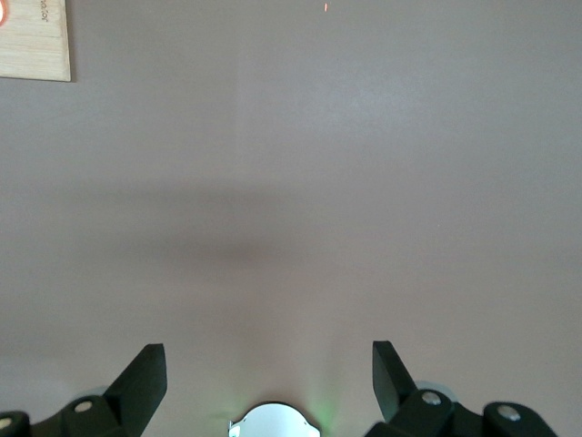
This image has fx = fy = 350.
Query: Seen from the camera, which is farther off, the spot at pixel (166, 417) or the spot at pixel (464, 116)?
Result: The spot at pixel (166, 417).
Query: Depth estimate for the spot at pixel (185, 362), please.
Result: Roughly 704 millimetres.
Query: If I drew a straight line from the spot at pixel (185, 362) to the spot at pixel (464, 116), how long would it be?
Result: Roughly 694 millimetres.
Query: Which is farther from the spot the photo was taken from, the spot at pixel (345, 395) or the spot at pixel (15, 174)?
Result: The spot at pixel (345, 395).
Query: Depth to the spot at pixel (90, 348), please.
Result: Roughly 699 millimetres.
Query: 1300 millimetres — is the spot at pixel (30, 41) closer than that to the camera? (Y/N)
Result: Y.
